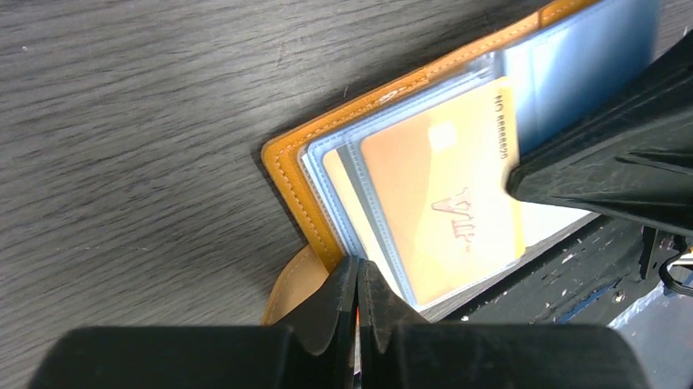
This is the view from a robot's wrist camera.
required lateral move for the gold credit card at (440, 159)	right
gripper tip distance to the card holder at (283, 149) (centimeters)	5.3
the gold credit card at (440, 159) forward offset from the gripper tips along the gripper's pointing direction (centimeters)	2.5
